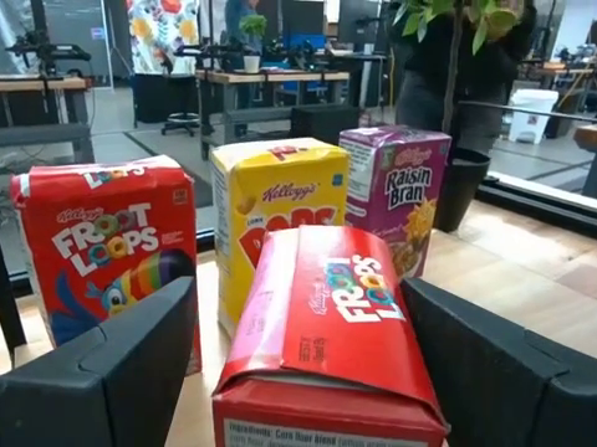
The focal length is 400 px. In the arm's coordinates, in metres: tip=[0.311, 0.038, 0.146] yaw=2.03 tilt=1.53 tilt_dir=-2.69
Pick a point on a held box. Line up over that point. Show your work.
Held box: pixel (326, 309)
Where the gripper would land: (303, 297)
Gap right in the picture ≈ 0.003 m
Gap up in the picture ≈ -0.019 m
Picture right, in the arm's axes = (cos(yaw), sin(yaw)) = (cos(2.03), sin(2.03)) = (-0.443, 0.896)
Picture up, in the arm's axes = (-sin(yaw), cos(yaw)) = (-0.896, -0.443)
Move = gap right × picture right + gap up × picture up = 0.003 × (-0.443, 0.896) + (-0.019) × (-0.896, -0.443) = (0.016, 0.011) m
New position = tip + move = (0.311, 0.038) + (0.016, 0.011) = (0.327, 0.049) m
Distance to move = √(0.016² + 0.011²) = 0.019 m
Already lined up (within 0.02 m)? 0.019 < 0.02, so yes
